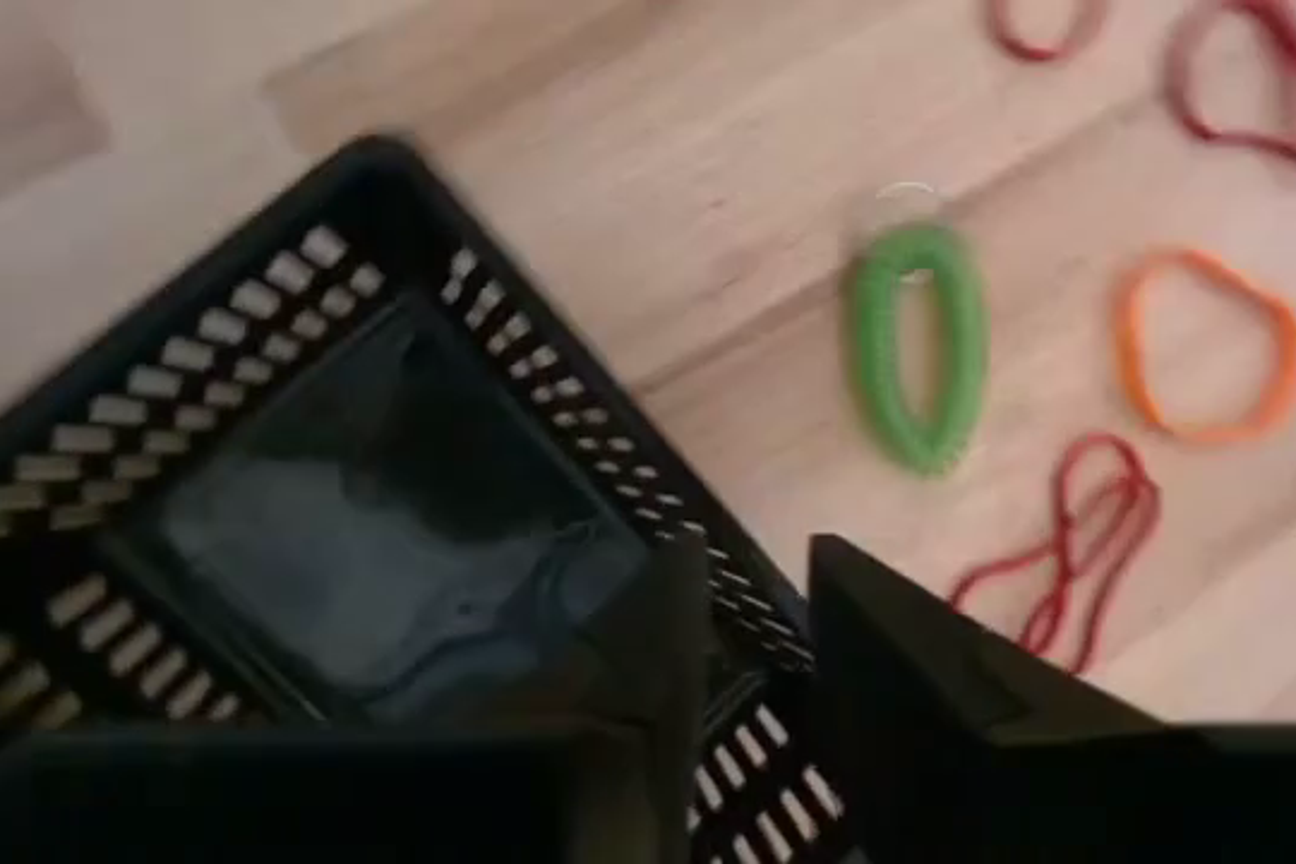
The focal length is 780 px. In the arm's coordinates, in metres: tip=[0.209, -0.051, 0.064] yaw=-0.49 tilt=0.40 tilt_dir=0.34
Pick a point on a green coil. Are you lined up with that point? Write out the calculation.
Green coil: at (915, 248)
Where the gripper would land: (722, 550)
Error right in the image ≈ 0.067 m
Error up in the image ≈ 0.061 m
Image right, in the arm's axes = (cos(yaw), sin(yaw)) = (cos(-0.49), sin(-0.49)) = (0.882, -0.471)
Image up, in the arm's axes = (-sin(yaw), cos(yaw)) = (0.471, 0.882)
Move = error right × image right + error up × image up = 0.067 × (0.882, -0.471) + 0.061 × (0.471, 0.882) = (0.088, 0.022) m
Target = tip + move = (0.209, -0.051) + (0.088, 0.022) = (0.297, -0.029) m
Length of the move = √(0.088² + 0.022²) = 0.091 m
Lined up (within 0.02 m)? 0.091 ≥ 0.02, so no
